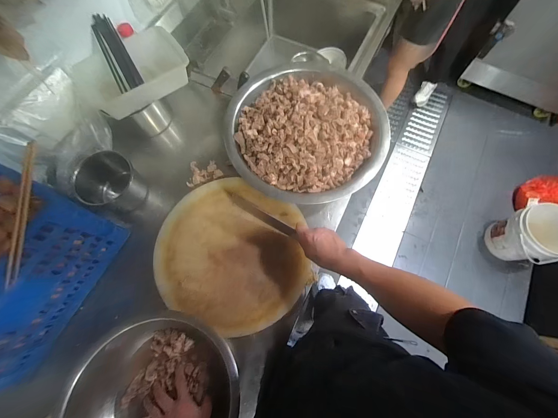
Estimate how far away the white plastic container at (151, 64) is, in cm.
71.6
